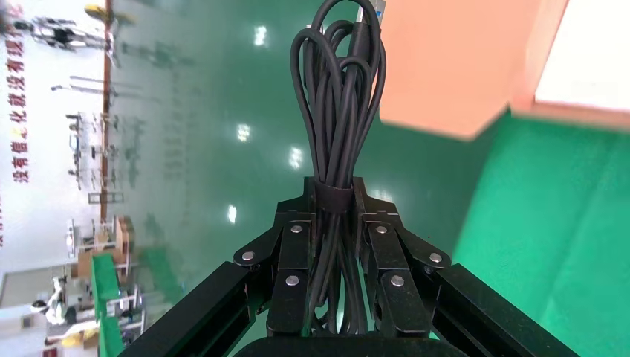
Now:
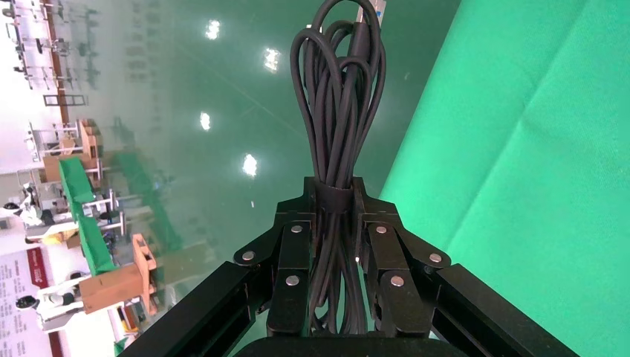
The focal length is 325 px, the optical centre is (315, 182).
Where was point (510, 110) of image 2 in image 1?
[534, 281]
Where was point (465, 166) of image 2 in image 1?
hidden
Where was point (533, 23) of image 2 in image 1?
[542, 210]
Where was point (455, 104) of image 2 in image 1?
[482, 267]
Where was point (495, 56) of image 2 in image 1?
[513, 232]
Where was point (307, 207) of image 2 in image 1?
on the gripper
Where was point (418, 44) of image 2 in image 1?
[442, 212]
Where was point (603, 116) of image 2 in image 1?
out of view
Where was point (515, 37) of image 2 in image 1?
[529, 219]
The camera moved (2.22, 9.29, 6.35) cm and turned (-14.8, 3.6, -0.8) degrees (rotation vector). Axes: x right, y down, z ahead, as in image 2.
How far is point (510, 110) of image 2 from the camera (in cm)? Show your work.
Match in image 1: (534, 281)
Lens distortion: small
Corrected for the turn = (534, 281) rotated by (14.8, -3.6, 0.8) degrees = (496, 195)
Shift in y = 195 − 110 = 85 px
Pixels from centre = 195 − 182 = 13 px
Depth = (focal length × move down − pixels from centre × move ahead) ÷ shift = (325 × 9.29 − 13 × 6.35) ÷ 85 = (3019.25 − 82.55) ÷ 85 = 2936.7 ÷ 85 = 34.5 cm
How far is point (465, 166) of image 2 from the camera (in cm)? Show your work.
Match in image 1: hidden, so can't triangulate
Estimated depth ≈ 38.5 cm
